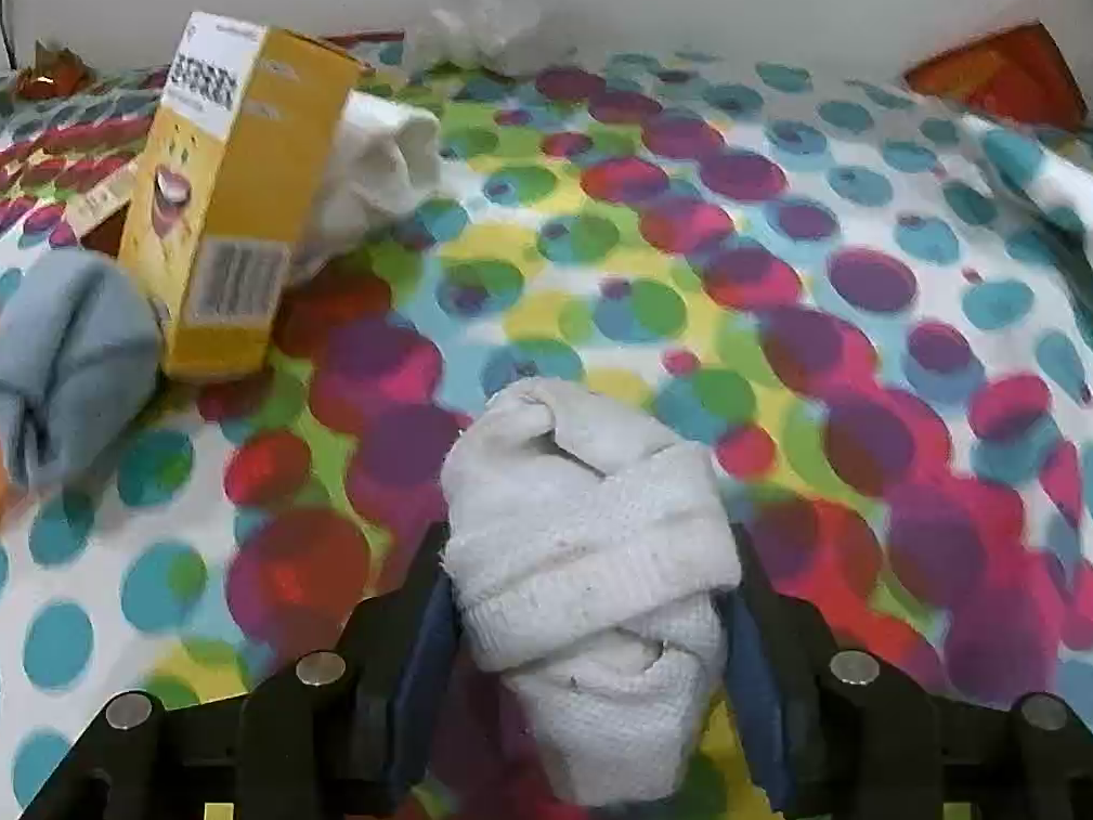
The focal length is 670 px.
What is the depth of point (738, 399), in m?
0.156
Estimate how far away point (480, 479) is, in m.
0.104
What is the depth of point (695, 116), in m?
0.239
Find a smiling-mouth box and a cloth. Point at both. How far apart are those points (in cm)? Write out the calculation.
Smiling-mouth box: pixel (230, 170), depth ≈ 12.8 cm
Cloth: pixel (590, 556), depth ≈ 9.4 cm
Gap across the image ≈ 10.7 cm
Depth gap = 12.8 - 9.4 = 3.4 cm
Straight-line distance = √(gap across the image² + depth gap²) = √(10.7² + 3.4²) = 11.2 cm
